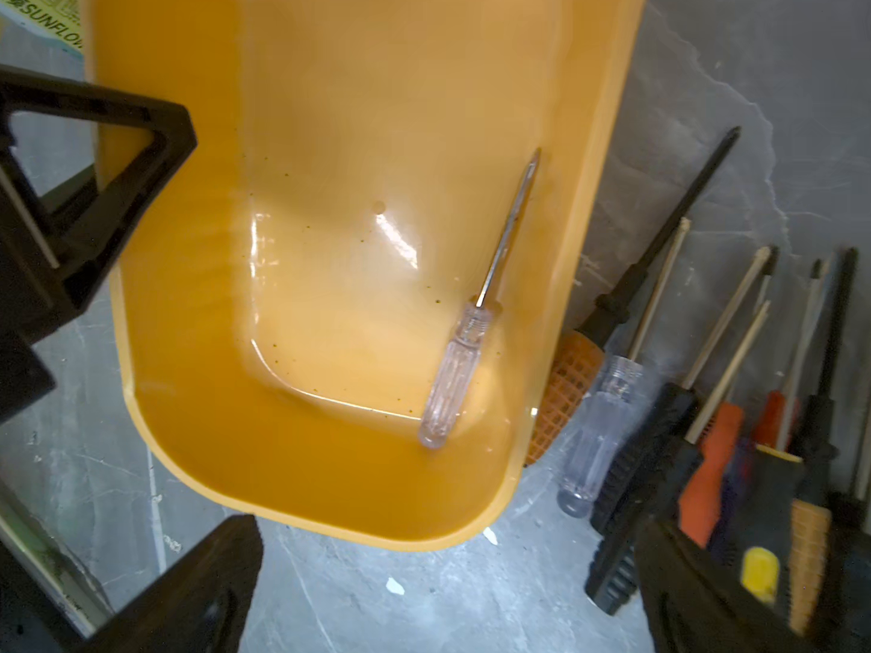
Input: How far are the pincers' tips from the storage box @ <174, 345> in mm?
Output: about 153mm
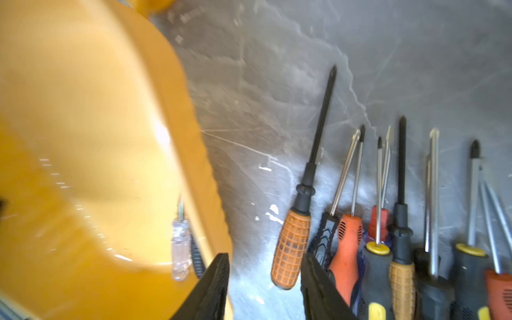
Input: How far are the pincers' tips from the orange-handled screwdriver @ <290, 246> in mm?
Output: about 66mm
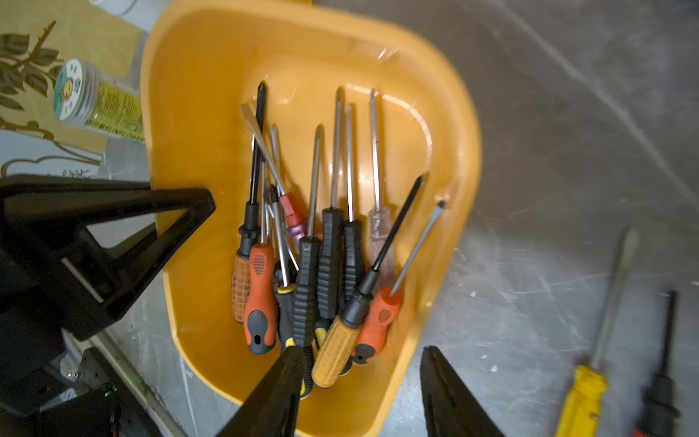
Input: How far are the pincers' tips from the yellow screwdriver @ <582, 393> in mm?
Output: about 166mm
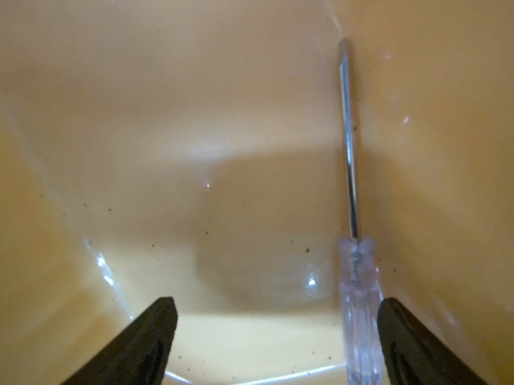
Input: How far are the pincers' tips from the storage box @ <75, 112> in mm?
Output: about 110mm
